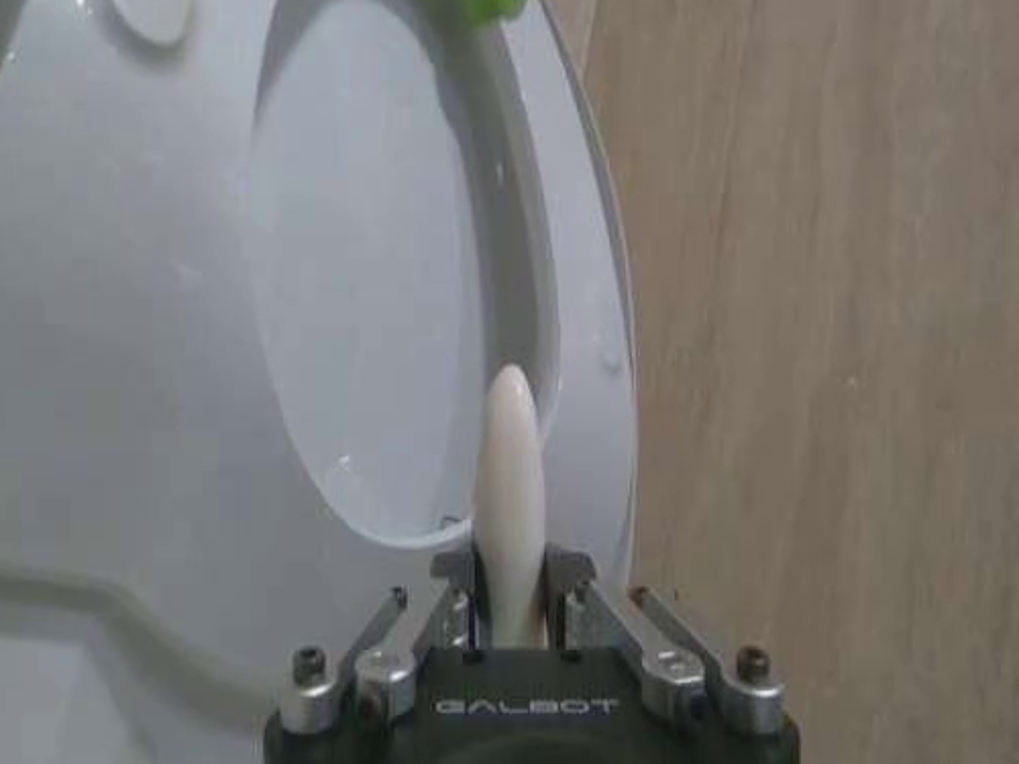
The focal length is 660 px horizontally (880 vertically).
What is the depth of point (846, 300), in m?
0.67
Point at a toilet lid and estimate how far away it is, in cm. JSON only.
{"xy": [196, 351], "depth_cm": 24.6}
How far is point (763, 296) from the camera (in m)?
0.73
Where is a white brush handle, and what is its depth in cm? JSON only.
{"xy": [508, 487], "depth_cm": 18.6}
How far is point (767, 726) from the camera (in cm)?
11.8
